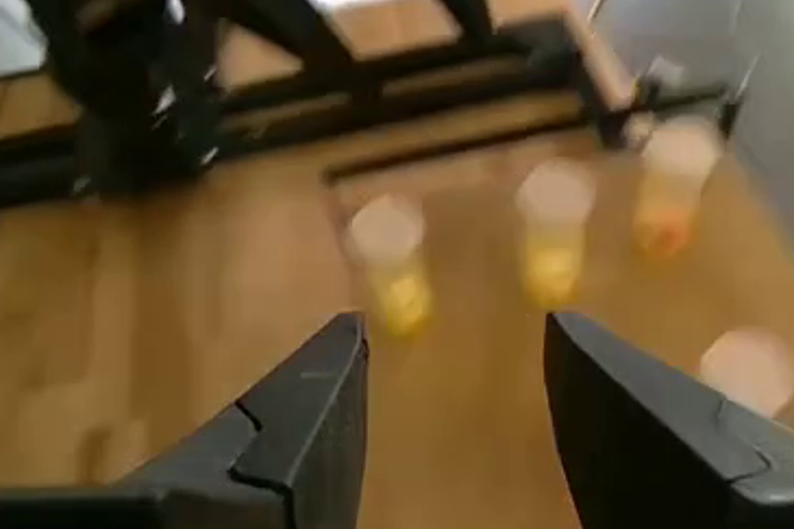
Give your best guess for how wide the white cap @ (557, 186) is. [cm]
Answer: 2.9 centimetres
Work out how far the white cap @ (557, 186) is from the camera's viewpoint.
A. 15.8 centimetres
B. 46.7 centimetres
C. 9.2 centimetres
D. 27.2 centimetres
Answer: D. 27.2 centimetres
